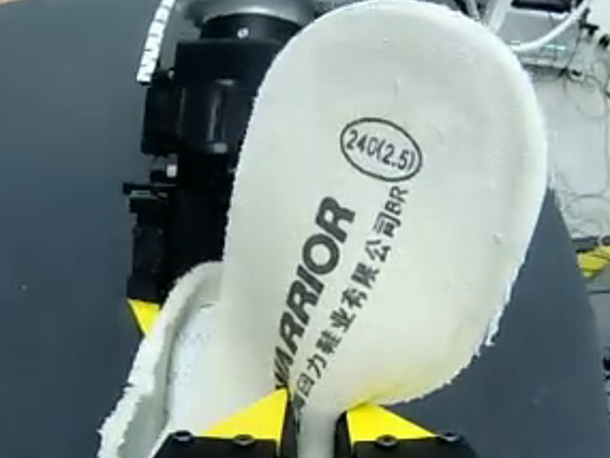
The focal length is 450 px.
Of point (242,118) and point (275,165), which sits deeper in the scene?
Point (242,118)
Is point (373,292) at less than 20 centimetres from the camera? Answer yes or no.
Yes
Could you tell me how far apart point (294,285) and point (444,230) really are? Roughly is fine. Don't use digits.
Four centimetres
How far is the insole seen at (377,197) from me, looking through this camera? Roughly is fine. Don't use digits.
Nine centimetres
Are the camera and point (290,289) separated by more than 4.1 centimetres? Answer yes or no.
Yes
